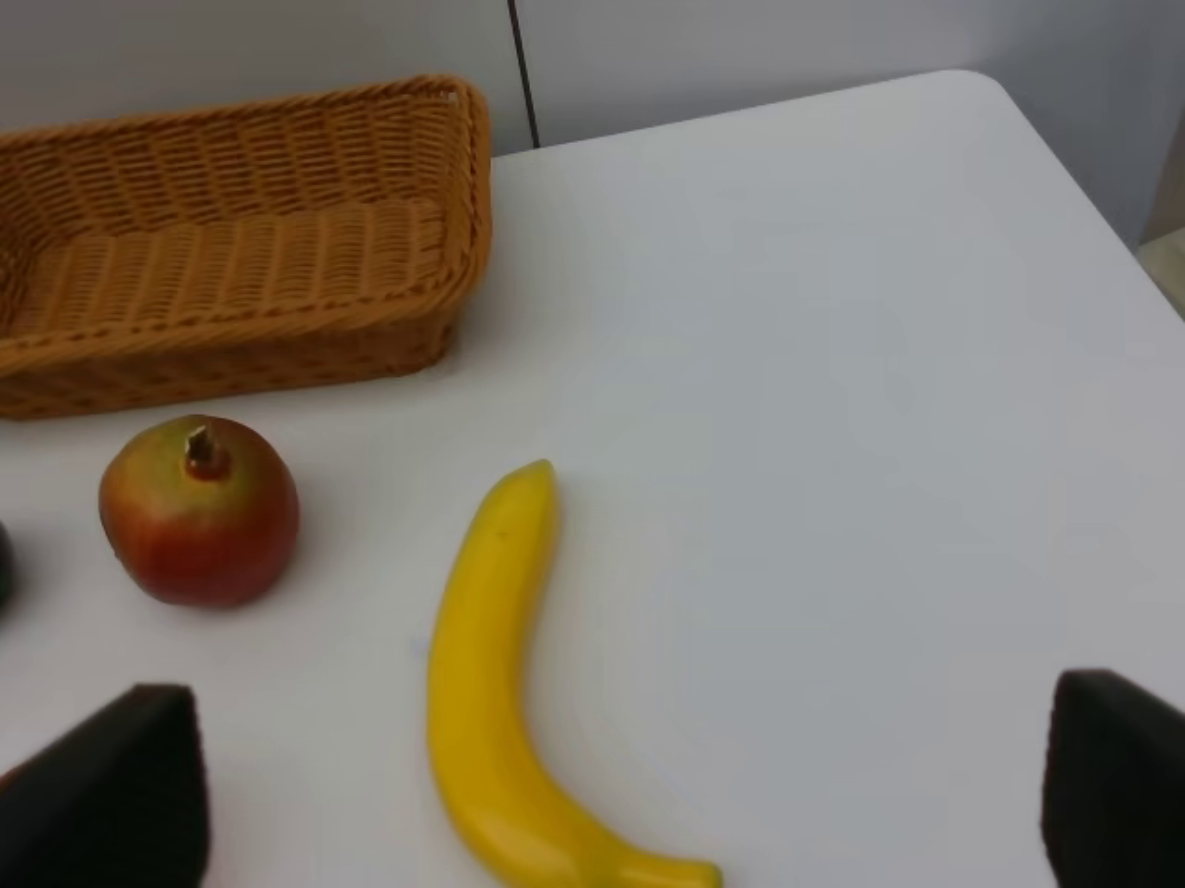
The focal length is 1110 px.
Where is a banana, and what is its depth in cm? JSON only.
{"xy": [524, 827], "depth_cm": 35.5}
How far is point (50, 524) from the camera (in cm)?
50.0
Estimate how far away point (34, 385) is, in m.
0.511
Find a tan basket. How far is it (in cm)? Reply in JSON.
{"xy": [289, 241], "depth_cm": 62.1}
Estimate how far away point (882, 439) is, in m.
0.477
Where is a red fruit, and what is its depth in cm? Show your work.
Location: (199, 509)
Edge pixels: (199, 417), (199, 604)
Apparent size = 604 − 417 = 187 px
True size ≈ 7.1 cm
Distance from the camera = focal length × true size ÷ apparent size = 1110 × 7.1 ÷ 187 = 42.1 cm
